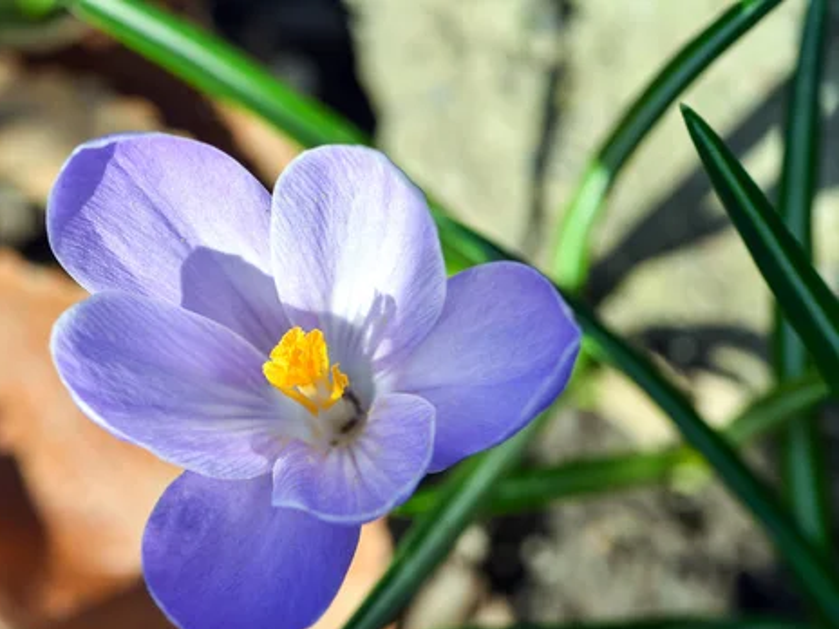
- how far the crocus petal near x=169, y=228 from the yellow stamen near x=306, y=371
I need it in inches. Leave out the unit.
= 0.8
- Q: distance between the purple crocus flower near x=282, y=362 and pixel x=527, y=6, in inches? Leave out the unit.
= 3.8
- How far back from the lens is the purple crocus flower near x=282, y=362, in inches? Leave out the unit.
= 7.4
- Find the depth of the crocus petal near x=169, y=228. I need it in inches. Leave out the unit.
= 7.3
